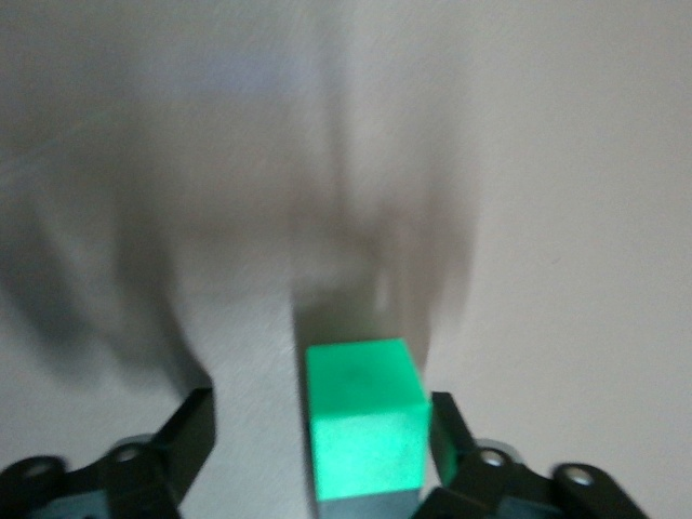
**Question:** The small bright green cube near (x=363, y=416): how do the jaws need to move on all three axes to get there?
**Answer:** 1.5 cm to the right / 2.2 cm up / 4.2 cm back.

